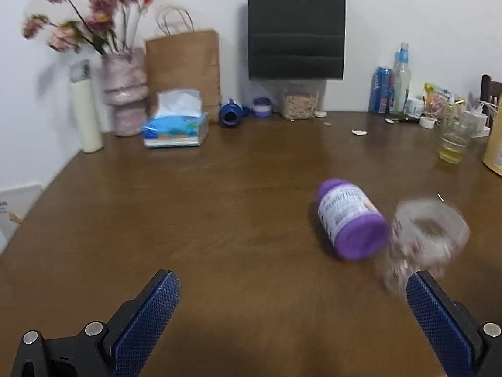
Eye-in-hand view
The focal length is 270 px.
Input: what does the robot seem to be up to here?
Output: probably reaching for something on the table
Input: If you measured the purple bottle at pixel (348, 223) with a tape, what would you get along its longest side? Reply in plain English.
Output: The length of the purple bottle at pixel (348, 223) is about 10.3 centimeters.
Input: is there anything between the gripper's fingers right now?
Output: no, the fingers are open and don't seem to be holding anything.
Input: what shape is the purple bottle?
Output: roughly a cylinder
